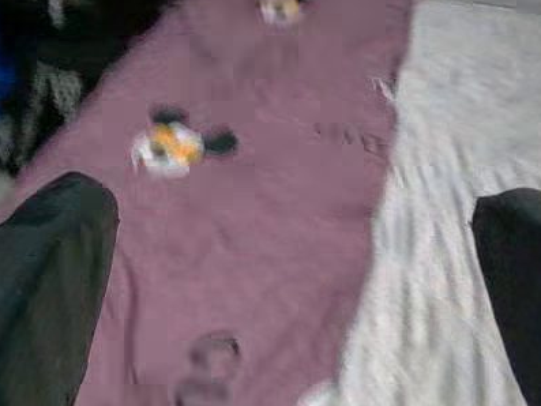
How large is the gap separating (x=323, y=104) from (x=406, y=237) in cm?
25.4

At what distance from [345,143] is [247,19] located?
37.5 cm

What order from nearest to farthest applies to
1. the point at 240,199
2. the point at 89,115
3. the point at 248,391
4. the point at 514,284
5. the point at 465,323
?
the point at 514,284, the point at 248,391, the point at 465,323, the point at 240,199, the point at 89,115

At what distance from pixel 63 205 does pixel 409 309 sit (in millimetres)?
523

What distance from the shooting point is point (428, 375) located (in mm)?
511

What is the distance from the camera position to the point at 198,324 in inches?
20.02

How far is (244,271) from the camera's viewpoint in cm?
56.0

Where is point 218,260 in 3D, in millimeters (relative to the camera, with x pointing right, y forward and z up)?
(-53, 569, -59)

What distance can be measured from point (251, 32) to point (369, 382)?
650mm

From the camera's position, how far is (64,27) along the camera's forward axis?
109.6 centimetres

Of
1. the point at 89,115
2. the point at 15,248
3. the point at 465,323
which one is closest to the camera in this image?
the point at 15,248

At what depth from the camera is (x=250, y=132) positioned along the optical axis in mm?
744

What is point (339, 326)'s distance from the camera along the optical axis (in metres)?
0.526

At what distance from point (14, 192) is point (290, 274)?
344mm

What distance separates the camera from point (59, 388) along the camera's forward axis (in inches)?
3.00

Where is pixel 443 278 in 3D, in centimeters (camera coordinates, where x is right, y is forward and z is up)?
(18.4, 60.1, -8.0)

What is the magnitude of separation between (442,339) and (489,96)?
513mm

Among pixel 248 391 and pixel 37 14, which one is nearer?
pixel 248 391

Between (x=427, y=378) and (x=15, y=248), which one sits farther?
(x=427, y=378)

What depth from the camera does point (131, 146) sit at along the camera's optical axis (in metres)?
0.712

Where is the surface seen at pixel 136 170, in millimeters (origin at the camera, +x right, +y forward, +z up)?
(-164, 673, 39)

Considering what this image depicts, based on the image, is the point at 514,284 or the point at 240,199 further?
the point at 240,199

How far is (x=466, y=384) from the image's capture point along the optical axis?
1.667 ft
